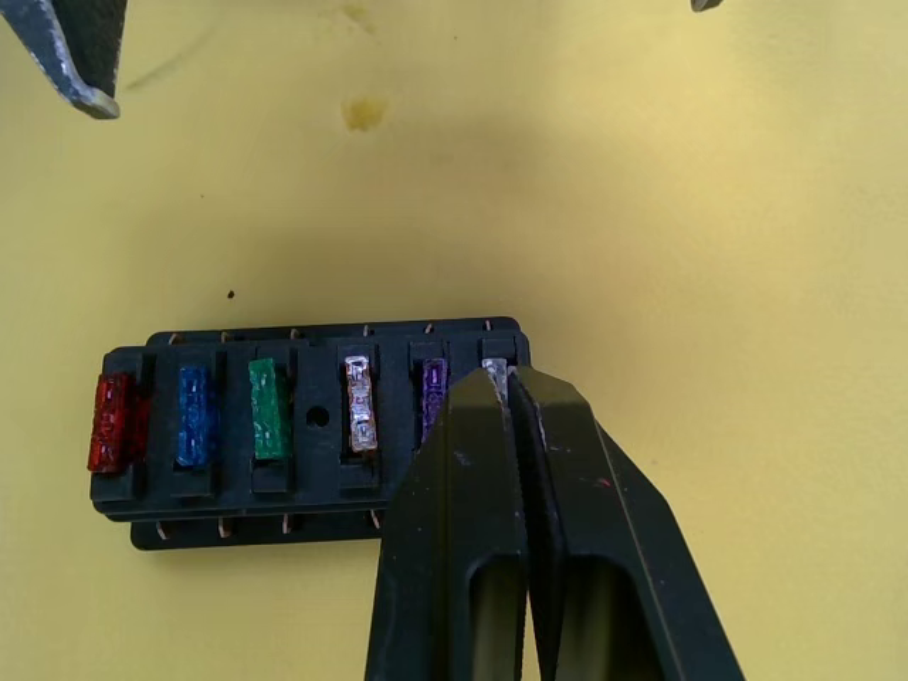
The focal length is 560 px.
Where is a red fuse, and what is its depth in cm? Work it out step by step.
Pixel: (111, 447)
Opposite edges: (109, 472), (113, 374)
Size in the image = sqrt((113 - 109)^2 + (472 - 374)^2) = 98 px
Actual size: about 2.2 cm
Depth = focal length * actual size / size in the image = 560 * 2.2 / 98 = 12.6 cm
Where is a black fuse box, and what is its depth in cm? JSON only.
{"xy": [327, 493], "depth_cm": 12.0}
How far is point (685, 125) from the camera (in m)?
0.162
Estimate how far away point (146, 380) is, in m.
0.127
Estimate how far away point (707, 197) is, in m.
0.158
